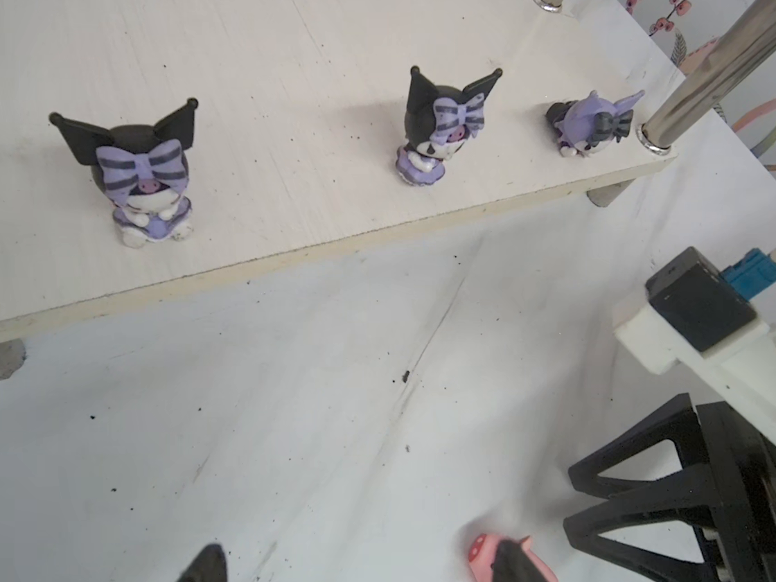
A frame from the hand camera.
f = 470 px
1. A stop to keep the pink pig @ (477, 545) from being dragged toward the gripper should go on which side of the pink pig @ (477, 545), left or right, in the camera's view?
left
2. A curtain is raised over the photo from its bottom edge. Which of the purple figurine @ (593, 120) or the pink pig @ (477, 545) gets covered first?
the pink pig
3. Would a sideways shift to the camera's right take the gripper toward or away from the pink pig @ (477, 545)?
toward
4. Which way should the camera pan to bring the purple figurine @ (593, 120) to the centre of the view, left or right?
right
